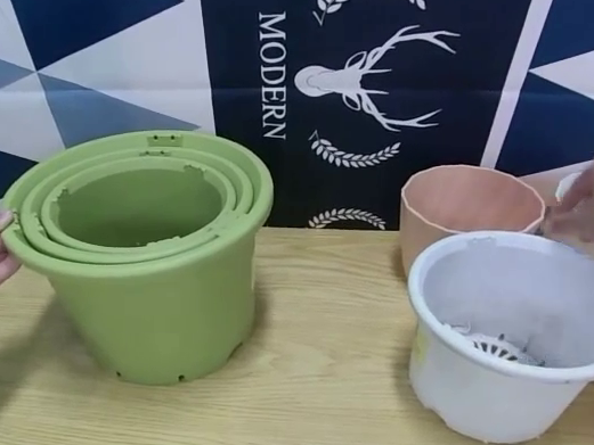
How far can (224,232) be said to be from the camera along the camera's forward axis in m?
0.416

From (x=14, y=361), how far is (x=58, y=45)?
0.369 m

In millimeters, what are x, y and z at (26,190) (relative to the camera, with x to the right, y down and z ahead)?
(-243, -32, 467)

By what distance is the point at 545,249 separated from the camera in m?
0.483

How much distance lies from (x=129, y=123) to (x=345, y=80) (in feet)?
0.821

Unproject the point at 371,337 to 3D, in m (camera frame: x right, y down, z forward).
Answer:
(0.076, 0.132, 0.567)

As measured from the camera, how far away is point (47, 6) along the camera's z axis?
518 mm

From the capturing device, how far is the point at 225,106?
1.952 ft

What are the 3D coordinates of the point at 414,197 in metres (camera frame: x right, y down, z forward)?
(0.136, -0.032, 0.643)

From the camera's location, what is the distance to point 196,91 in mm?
608

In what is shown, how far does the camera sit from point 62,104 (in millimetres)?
595

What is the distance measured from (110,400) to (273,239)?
307 millimetres

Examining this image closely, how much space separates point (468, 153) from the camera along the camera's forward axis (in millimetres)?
621

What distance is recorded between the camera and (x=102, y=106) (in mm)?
601

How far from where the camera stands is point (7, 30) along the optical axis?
529mm
